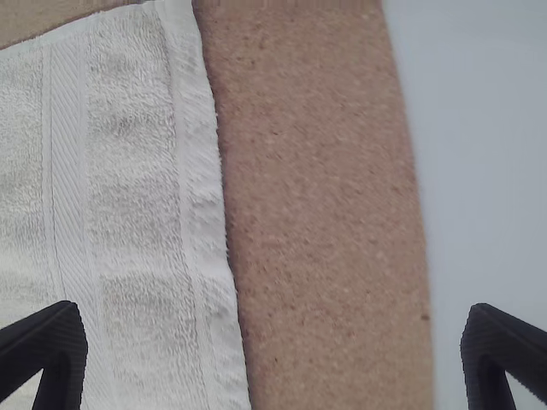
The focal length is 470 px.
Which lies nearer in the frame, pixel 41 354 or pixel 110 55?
pixel 41 354

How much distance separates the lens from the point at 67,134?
0.676 ft

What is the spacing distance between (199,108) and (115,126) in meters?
0.04

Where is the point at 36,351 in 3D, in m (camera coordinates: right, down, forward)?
(-0.046, 0.026, 0.075)

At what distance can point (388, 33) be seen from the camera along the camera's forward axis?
0.20m

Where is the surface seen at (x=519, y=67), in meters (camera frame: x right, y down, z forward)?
(0.117, -0.073, 0.190)

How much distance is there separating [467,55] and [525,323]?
0.15 meters

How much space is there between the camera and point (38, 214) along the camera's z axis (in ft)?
0.67

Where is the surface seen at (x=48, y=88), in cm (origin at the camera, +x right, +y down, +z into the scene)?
(-12.0, -6.6, 20.8)

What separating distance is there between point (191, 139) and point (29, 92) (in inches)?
4.02

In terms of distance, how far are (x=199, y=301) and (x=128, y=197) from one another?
0.06 meters

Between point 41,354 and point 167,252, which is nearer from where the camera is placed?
point 41,354

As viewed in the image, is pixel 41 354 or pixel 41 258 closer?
pixel 41 354

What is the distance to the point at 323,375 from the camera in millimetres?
192

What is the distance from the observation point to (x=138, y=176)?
0.20 metres

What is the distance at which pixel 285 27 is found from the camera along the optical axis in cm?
19.8

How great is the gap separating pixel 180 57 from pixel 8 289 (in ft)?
0.48

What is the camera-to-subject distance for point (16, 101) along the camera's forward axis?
210mm

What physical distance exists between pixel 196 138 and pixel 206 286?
0.207 ft

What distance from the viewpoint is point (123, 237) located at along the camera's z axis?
19.8 centimetres

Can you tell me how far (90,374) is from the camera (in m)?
0.20
